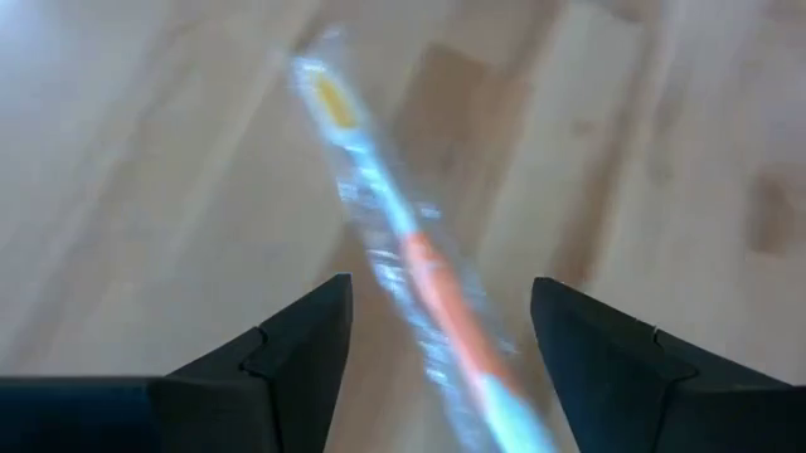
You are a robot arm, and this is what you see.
(1) Lateral offset, tool tip to the orange-and-white wrapped toothbrush near x=416, y=290, in meters? Format: JSON Positive means right.
Solution: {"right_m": -0.007}
(2) What is the remaining forward travel for the fingers to reach the orange-and-white wrapped toothbrush near x=416, y=290, in meters? Format: JSON
Solution: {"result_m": 0.022}
